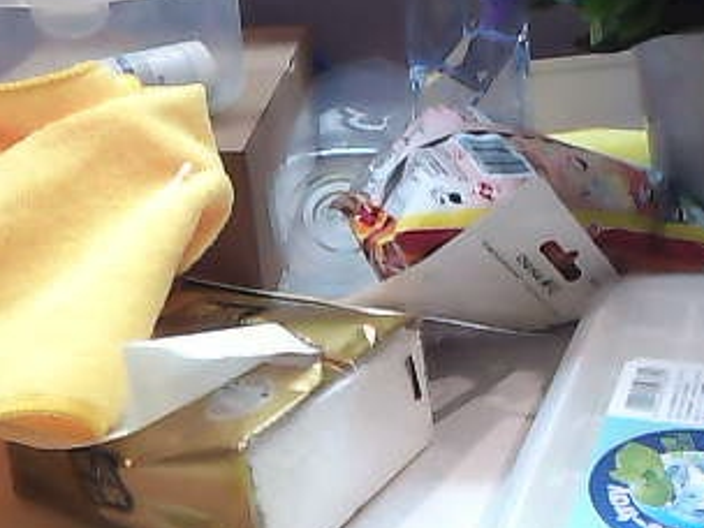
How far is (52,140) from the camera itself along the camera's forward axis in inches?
16.59

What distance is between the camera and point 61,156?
418 mm

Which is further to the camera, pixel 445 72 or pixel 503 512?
pixel 445 72

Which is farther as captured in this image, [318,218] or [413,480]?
[318,218]

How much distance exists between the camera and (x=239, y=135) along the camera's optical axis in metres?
0.504

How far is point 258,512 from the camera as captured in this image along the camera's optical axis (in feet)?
1.105

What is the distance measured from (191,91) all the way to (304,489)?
0.191 meters

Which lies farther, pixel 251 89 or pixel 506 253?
pixel 251 89

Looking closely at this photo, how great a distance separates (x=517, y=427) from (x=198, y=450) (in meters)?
0.139

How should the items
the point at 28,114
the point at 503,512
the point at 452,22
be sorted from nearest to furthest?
the point at 503,512
the point at 28,114
the point at 452,22

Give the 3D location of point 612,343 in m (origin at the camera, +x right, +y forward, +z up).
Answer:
(0.099, 0.396, -0.030)

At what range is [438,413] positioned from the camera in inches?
17.05

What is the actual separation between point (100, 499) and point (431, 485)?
0.120 metres

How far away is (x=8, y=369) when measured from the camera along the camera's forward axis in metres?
0.364

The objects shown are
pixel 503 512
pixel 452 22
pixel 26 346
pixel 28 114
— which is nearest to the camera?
pixel 503 512

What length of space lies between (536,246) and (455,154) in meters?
0.054

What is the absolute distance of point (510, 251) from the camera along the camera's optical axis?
0.410 meters

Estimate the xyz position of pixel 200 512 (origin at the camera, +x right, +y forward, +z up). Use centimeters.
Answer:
(-5.0, 34.6, -8.2)

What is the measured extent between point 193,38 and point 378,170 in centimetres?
12.0

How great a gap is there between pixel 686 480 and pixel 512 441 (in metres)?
0.098

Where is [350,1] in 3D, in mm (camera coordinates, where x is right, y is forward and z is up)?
(-1, 705, 175)

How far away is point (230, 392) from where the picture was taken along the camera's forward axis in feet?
1.162

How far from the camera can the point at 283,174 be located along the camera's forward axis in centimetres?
56.3
